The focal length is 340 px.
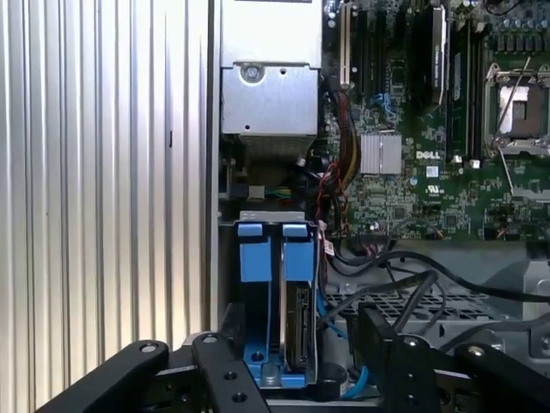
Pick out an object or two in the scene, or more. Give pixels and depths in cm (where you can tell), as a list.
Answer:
- thin blue cable (321,307)
- green board (404,190): 36.9 cm
- disk (300,327): 23.7 cm

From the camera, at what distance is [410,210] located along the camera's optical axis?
1.213 ft

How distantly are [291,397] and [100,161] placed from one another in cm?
31.3

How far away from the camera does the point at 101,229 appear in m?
0.38

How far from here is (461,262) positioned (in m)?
0.39

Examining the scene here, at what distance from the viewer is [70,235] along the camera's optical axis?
0.38 metres

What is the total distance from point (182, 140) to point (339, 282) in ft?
0.78

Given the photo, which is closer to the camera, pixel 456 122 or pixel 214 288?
pixel 214 288

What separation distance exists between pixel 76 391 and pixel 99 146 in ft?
1.15

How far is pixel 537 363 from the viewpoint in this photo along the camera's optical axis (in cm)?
29.3

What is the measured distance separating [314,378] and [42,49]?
433mm

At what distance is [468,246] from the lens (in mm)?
385

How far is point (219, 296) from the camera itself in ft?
0.74

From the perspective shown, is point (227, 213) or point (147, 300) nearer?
point (227, 213)

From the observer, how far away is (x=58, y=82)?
37.4cm

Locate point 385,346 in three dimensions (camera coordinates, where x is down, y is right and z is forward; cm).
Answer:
(4.5, 3.7, 11.4)

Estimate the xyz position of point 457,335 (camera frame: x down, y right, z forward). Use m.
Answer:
(0.103, 0.151, 0.279)

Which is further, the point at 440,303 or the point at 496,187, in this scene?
the point at 496,187
